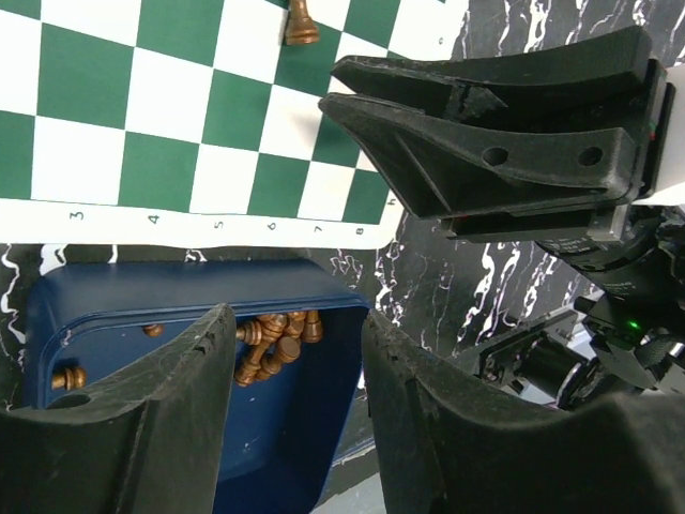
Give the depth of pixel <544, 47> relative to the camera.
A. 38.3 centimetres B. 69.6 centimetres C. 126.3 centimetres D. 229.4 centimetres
A. 38.3 centimetres
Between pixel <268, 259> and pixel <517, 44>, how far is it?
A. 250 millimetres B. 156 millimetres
A. 250 millimetres
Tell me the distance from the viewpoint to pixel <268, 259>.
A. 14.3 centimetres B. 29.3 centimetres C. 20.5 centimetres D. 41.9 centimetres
B. 29.3 centimetres
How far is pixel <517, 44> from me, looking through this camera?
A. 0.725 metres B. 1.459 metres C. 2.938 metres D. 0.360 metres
D. 0.360 metres
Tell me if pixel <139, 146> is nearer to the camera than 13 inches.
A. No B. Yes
B. Yes
